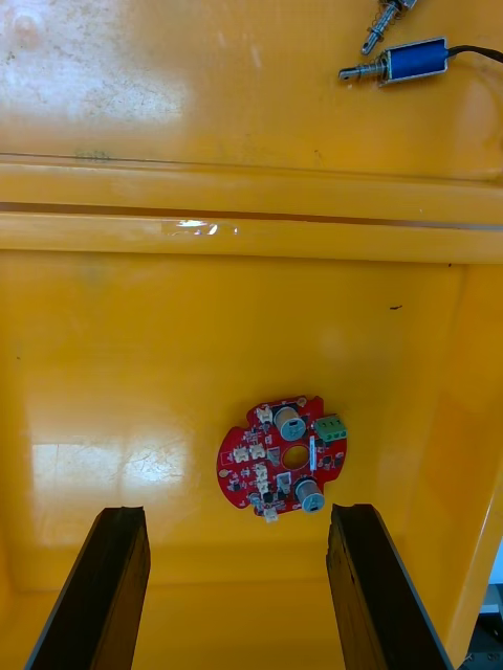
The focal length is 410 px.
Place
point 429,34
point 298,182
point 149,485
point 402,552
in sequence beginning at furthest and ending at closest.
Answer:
point 402,552 → point 149,485 → point 429,34 → point 298,182

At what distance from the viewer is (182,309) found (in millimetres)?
243

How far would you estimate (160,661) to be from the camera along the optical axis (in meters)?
0.27

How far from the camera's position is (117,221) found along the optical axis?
0.582ft

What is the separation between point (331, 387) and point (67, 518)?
205 millimetres

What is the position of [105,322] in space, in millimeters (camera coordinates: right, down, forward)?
(-80, -1, 242)

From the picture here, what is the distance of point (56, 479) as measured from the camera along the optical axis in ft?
0.90

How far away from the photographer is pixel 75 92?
202 millimetres

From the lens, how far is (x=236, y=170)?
0.22 metres

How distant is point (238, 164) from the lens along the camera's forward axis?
21.9 centimetres

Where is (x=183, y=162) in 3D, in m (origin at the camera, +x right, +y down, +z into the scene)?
(-0.031, -0.086, 0.217)

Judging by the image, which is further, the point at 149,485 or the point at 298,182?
the point at 149,485

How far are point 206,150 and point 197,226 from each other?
0.06m

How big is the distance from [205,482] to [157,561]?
0.08 m

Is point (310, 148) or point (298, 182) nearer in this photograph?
point (298, 182)

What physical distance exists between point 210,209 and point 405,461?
0.753ft

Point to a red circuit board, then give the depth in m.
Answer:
[283, 471], 0.274 m

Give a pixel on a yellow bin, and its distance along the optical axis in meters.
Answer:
[105,345], 0.246 meters

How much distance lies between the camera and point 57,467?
0.27m
